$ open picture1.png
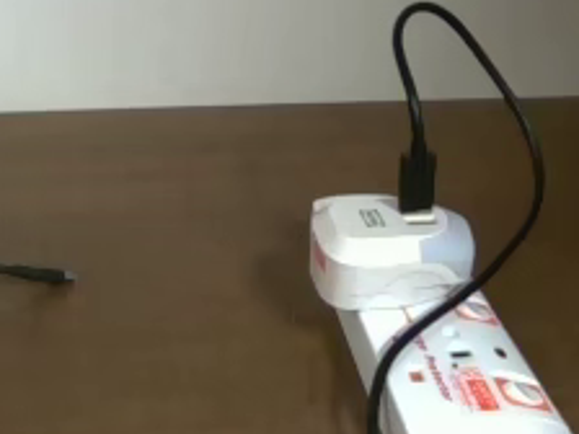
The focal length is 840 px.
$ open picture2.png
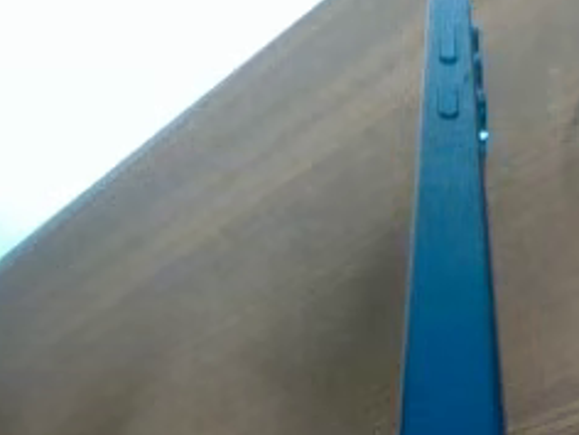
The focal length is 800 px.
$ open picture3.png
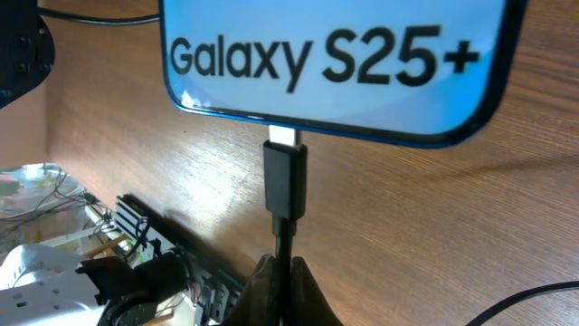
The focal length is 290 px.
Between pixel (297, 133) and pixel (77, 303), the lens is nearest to pixel (297, 133).
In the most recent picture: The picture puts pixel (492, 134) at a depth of 24 cm.
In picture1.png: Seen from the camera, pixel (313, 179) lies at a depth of 54 cm.
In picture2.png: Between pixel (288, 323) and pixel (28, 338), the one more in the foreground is pixel (288, 323).
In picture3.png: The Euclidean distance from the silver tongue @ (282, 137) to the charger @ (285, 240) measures 3 cm.
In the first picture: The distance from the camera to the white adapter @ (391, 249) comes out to 37 cm.
